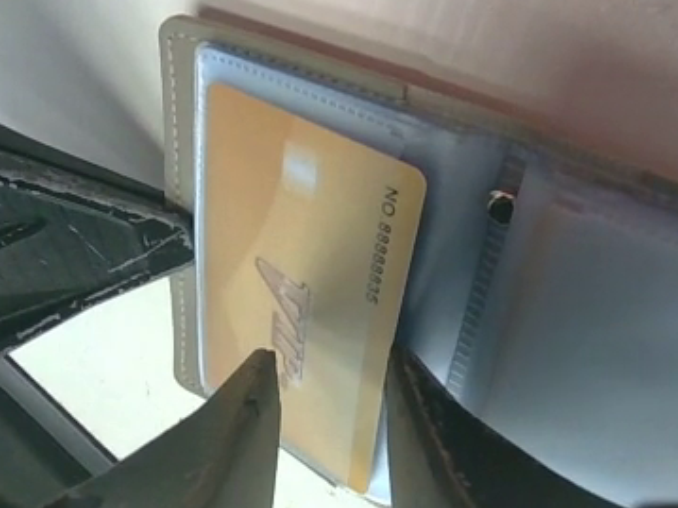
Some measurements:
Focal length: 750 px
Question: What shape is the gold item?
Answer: Rectangular with rounded corners

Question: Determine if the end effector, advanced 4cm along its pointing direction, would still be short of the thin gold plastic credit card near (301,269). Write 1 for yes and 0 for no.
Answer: 0

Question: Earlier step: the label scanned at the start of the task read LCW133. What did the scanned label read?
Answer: LCW133

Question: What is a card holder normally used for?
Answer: It is used to store and carry cards.

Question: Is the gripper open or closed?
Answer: Open

